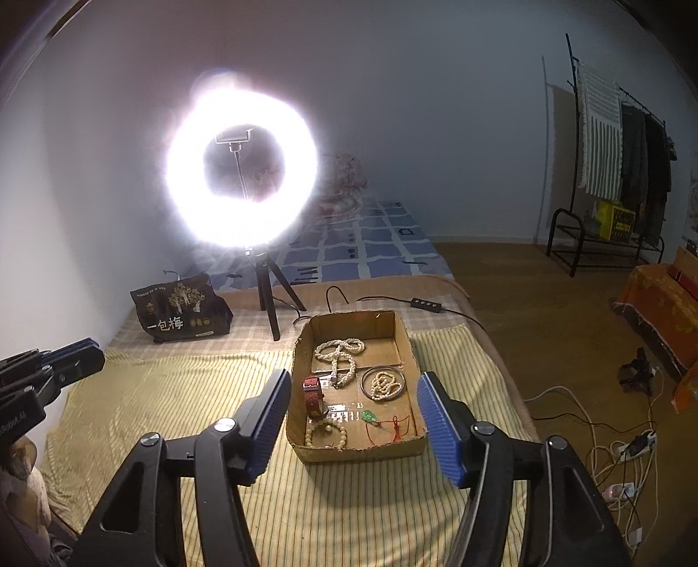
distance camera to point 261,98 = 13 inches.
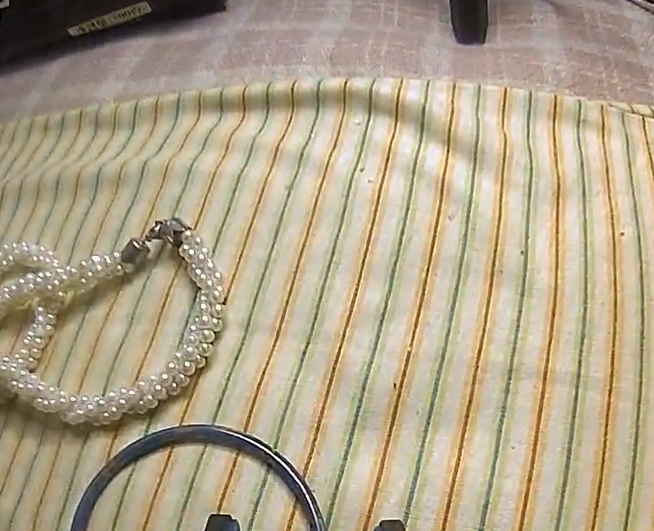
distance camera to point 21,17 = 10 inches.
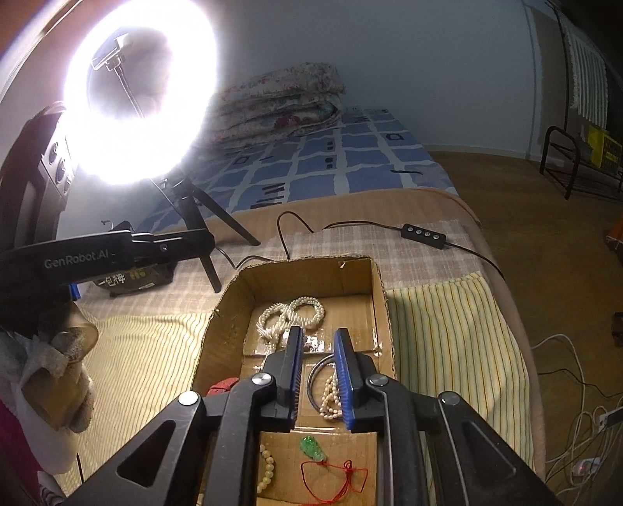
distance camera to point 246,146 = 38 inches.
